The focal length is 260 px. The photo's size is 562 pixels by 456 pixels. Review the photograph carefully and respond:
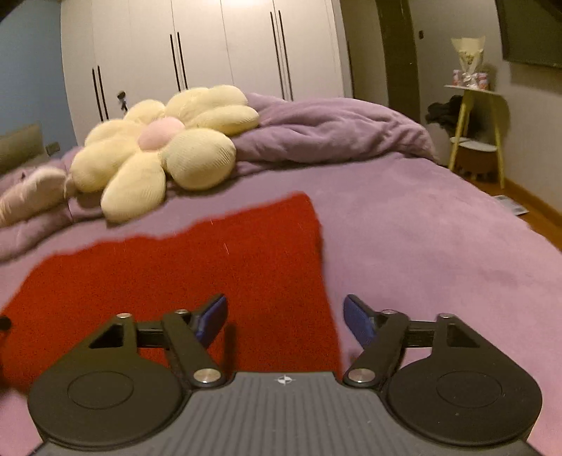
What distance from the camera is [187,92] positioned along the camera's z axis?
2.351 ft

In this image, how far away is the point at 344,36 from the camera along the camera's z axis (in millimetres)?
1552

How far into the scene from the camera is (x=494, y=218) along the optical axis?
276mm

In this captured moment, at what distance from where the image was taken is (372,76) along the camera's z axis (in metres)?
3.010

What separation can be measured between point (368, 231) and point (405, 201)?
0.333ft

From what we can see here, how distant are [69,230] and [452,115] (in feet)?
7.537

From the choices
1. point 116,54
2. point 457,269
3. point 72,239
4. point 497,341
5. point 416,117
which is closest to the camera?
point 497,341

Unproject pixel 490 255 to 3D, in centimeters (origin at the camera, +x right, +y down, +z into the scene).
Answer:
(22.4, 1.9, 22.0)

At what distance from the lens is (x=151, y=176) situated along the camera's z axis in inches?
20.44

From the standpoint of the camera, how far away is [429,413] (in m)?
0.040

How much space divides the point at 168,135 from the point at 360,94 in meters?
3.362

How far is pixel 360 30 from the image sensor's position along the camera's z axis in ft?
8.698

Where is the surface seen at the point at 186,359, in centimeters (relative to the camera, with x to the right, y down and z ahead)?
(-2.7, 3.3, 6.3)

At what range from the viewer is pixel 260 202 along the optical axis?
0.446 m

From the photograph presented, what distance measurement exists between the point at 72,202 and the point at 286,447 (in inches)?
30.66

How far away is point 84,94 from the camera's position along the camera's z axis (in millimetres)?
1591

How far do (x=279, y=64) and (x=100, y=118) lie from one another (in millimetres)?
1639

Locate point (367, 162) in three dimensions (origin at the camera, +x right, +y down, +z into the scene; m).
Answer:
(0.175, -0.161, 0.524)

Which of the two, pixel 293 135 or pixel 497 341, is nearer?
pixel 497 341

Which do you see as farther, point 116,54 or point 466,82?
point 116,54

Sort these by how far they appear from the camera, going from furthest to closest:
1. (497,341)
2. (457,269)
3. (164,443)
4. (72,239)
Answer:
1. (72,239)
2. (457,269)
3. (497,341)
4. (164,443)

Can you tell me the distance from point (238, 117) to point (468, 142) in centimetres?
171.9

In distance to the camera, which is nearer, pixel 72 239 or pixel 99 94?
pixel 72 239
